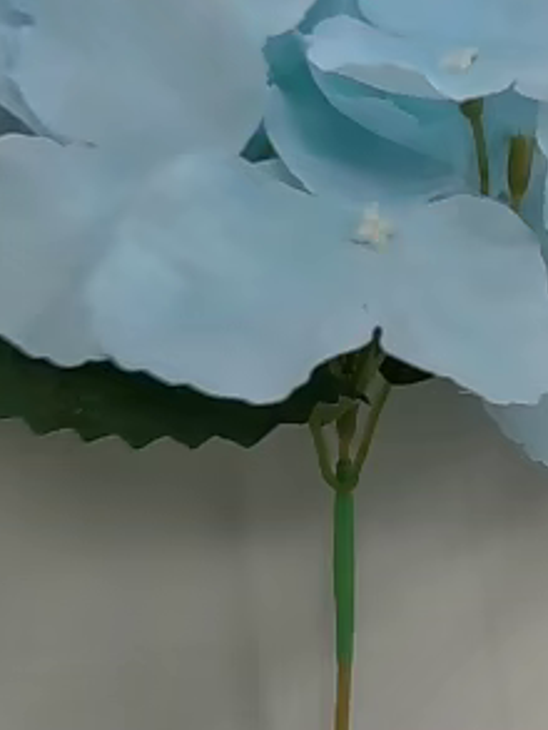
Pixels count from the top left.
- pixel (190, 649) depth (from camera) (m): 0.21
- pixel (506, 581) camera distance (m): 0.26
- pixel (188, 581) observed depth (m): 0.21
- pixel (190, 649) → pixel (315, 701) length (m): 0.04
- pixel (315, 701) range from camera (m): 0.23
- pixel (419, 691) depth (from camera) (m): 0.24
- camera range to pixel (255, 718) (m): 0.22
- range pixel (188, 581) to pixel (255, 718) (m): 0.04
